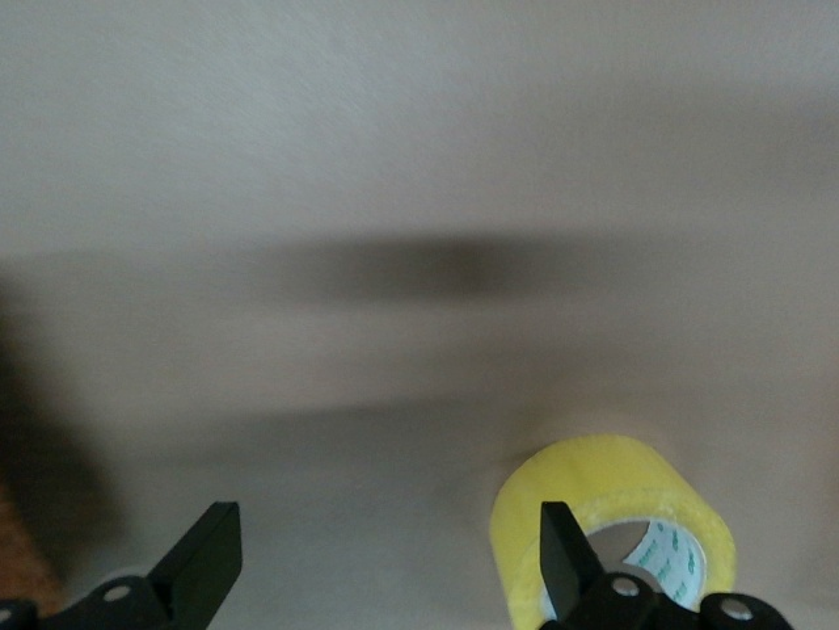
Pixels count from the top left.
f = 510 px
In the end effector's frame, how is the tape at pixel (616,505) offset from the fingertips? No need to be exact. Right by 0.09 m / down by 0.02 m / forward by 0.05 m.
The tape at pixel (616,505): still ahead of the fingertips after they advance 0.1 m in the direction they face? No.
